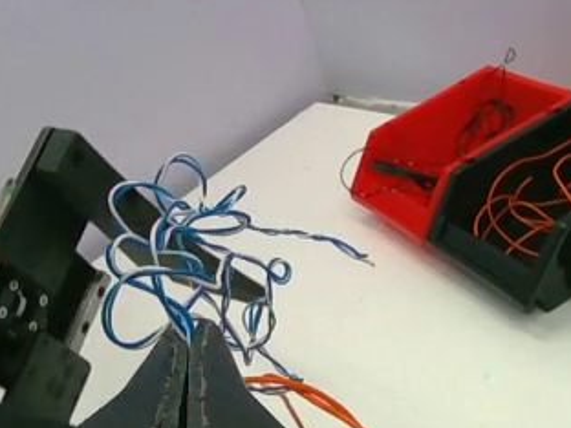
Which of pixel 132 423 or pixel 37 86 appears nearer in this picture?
pixel 132 423

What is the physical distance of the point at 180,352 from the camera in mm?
126

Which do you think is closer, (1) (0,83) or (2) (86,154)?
(2) (86,154)

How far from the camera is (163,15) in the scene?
83.9cm

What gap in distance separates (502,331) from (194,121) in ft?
1.607

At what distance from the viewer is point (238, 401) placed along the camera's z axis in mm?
100

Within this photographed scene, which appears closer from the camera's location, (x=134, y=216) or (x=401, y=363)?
(x=134, y=216)

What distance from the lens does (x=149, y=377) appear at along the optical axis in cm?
11.0

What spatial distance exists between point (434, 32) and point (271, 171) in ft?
0.784

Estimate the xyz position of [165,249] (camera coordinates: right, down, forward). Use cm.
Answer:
(-5.2, 1.5, 31.0)

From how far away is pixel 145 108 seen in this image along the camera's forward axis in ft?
2.792

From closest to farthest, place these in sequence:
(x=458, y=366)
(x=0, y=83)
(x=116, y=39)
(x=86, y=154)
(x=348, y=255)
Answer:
(x=86, y=154) < (x=458, y=366) < (x=348, y=255) < (x=0, y=83) < (x=116, y=39)

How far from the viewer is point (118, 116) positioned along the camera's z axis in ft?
2.719

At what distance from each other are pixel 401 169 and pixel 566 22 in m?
0.207

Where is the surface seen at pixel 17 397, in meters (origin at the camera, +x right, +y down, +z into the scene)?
(-0.117, 0.081, 0.304)

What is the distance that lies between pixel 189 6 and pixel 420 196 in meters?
0.379

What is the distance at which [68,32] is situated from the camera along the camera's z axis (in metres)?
0.771

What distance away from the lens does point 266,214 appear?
2.593 feet

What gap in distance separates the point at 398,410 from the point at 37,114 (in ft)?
1.633

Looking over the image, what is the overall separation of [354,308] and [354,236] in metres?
0.105

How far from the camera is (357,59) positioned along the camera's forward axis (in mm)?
944

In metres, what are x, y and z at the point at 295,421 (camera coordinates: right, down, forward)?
(0.007, 0.154, 0.531)

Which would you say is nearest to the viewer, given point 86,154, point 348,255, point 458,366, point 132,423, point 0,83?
point 132,423
